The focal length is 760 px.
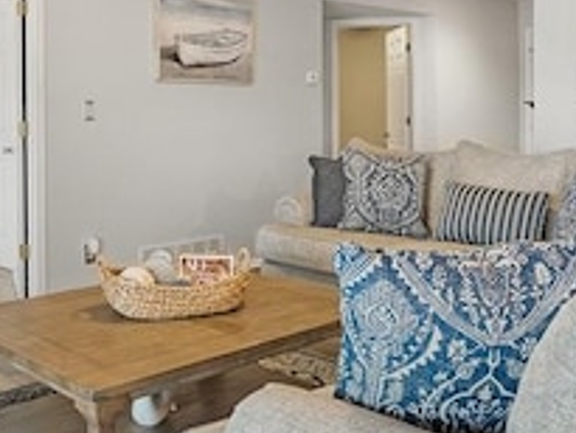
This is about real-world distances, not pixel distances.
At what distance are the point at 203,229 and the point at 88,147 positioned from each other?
108 centimetres

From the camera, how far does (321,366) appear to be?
3.37 meters

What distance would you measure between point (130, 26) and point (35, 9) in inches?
26.3

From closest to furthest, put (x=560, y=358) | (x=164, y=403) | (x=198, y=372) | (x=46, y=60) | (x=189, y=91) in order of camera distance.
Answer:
(x=560, y=358), (x=198, y=372), (x=164, y=403), (x=46, y=60), (x=189, y=91)

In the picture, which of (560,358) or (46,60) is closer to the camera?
(560,358)

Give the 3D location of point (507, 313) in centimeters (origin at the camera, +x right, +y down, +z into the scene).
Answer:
(32, 14, 122)

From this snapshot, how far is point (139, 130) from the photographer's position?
4765mm

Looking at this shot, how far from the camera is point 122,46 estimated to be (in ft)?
15.1

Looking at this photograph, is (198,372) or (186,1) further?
(186,1)

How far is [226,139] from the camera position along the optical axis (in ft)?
17.5

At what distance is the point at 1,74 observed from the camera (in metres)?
5.06

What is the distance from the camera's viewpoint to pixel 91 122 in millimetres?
4497

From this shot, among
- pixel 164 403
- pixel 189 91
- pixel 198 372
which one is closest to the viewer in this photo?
pixel 198 372

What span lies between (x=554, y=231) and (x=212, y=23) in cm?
257

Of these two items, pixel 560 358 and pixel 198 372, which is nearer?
pixel 560 358

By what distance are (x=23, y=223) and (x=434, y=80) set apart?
4.29 m

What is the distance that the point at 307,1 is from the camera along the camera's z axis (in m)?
5.84

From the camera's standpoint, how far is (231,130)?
211 inches

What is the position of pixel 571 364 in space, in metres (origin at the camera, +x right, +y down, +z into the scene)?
(0.33, 0.17, 0.98)

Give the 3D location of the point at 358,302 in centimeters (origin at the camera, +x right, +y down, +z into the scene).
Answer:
(11, 14, 131)

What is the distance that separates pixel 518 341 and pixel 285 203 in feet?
11.5

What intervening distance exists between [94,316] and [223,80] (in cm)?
309

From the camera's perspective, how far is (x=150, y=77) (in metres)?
4.79
